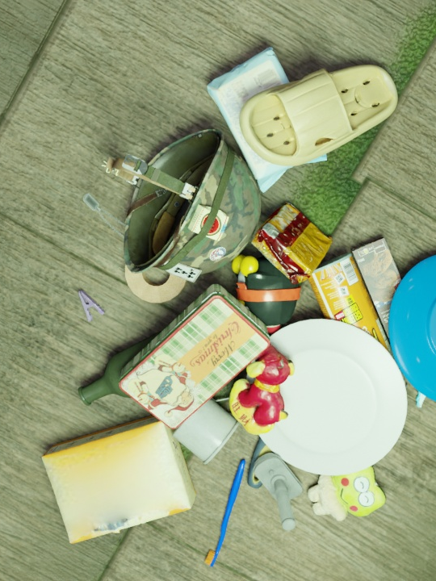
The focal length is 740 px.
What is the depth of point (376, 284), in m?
1.097
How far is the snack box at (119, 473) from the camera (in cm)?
112.8
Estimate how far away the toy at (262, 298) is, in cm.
108.7
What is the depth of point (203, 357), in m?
1.021
